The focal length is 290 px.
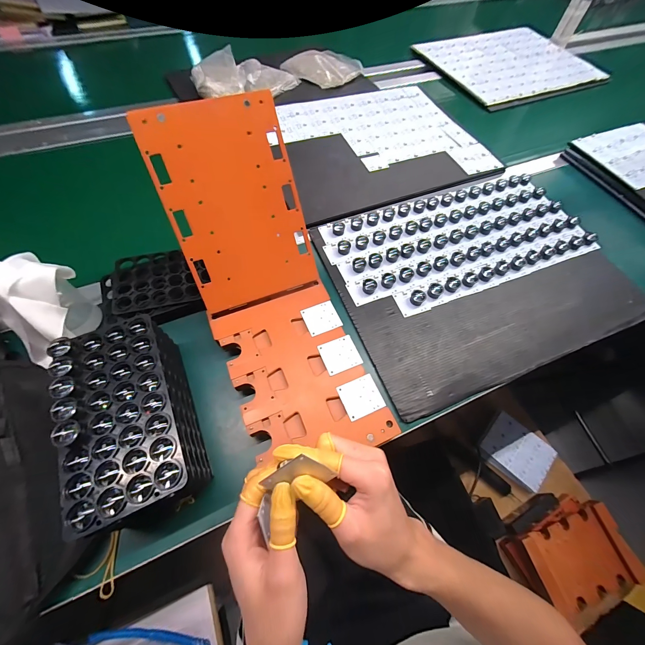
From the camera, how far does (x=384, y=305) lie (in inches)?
17.82

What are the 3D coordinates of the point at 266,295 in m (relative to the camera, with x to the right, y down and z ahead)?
(-0.078, -0.038, 0.409)

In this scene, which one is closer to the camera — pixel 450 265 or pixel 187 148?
pixel 187 148

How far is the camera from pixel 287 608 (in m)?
0.20

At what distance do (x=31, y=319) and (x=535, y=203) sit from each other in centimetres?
81.7

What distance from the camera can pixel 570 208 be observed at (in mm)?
664

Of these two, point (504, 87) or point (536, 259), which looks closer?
point (536, 259)

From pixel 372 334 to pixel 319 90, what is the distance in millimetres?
686

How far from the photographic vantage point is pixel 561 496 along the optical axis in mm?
793

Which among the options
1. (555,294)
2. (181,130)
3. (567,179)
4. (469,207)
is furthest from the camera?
(567,179)

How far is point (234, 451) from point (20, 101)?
1463 mm

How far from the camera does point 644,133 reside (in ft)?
2.19

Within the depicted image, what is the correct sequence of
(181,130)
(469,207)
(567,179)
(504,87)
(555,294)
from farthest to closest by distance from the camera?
(504,87), (567,179), (469,207), (555,294), (181,130)

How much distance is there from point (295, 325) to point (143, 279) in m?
0.24

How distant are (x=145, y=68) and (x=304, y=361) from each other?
2485 mm

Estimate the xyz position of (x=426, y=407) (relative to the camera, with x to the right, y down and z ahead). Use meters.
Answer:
(0.138, 0.113, 0.383)

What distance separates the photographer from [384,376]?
40.1cm

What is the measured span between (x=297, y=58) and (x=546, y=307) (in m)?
0.87

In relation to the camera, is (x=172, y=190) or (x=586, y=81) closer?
(x=172, y=190)

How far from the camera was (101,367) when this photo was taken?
1.000 ft

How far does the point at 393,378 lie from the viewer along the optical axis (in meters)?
0.40

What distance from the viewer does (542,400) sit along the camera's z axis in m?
1.48

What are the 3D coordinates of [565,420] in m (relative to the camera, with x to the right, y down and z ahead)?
(1.172, 0.473, 1.395)
